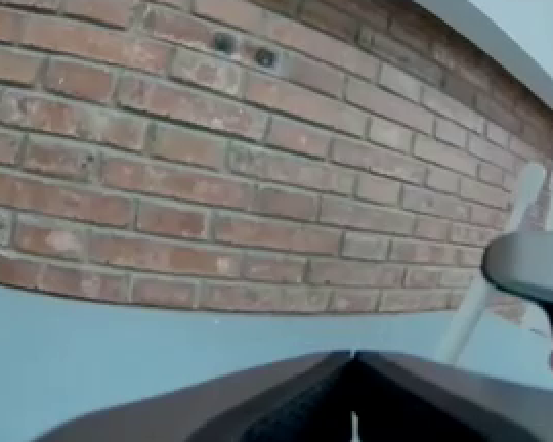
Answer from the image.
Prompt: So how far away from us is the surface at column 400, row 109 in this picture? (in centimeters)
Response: Somewhere near 54.6 cm.

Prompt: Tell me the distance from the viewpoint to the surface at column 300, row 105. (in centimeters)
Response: Estimated at 48.9 cm.

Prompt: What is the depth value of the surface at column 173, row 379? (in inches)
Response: Estimated at 14.1 in.

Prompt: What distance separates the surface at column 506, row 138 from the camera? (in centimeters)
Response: Approximately 65.4 cm.

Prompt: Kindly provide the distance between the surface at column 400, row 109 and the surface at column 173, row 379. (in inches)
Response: My estimate is 22.9 in.

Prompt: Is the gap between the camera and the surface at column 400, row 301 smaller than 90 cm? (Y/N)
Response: Y

